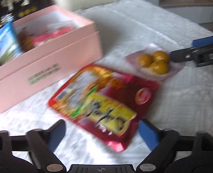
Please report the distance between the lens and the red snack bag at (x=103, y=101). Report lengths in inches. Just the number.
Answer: 7
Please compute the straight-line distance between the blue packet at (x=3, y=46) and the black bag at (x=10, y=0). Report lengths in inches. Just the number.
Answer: 9
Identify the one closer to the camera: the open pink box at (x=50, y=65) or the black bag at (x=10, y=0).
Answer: open pink box
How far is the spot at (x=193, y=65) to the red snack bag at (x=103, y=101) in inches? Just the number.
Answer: 6
